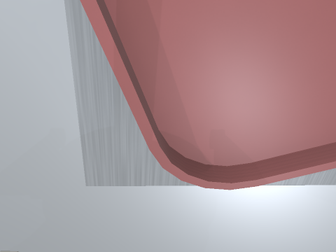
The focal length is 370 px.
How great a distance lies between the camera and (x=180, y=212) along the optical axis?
266 millimetres

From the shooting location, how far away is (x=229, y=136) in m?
0.22

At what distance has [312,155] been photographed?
224 millimetres

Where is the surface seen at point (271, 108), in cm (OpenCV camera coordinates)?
(5.6, -1.0, 20.6)

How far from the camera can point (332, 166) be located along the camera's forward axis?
0.22 meters

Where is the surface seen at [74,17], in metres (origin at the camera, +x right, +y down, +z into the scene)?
(-0.043, -0.049, 0.168)

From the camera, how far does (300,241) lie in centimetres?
30.1

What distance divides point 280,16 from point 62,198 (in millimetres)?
174

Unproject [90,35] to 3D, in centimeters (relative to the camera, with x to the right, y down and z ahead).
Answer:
(-3.6, -4.3, 17.4)

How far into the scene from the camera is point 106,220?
10.51 inches

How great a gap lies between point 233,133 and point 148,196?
76 mm

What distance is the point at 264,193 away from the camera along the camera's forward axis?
0.26 metres

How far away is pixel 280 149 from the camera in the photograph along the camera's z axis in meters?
0.23

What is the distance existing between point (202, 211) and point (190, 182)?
5.5 cm

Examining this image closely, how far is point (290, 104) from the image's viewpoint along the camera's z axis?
0.20 m

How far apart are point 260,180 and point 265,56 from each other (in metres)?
0.08

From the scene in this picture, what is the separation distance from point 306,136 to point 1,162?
0.18 meters
